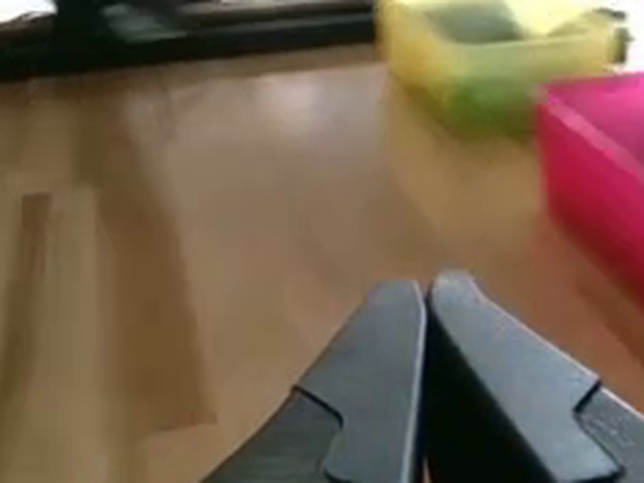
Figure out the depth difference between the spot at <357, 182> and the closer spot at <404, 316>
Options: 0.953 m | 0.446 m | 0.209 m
0.446 m
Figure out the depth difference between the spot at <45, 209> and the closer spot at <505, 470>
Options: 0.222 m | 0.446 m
0.446 m
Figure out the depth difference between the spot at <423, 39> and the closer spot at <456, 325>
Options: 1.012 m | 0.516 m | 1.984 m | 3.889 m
0.516 m
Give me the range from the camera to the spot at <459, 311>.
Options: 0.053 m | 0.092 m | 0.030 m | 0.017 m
0.092 m
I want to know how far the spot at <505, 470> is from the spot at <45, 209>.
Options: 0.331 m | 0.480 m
0.480 m
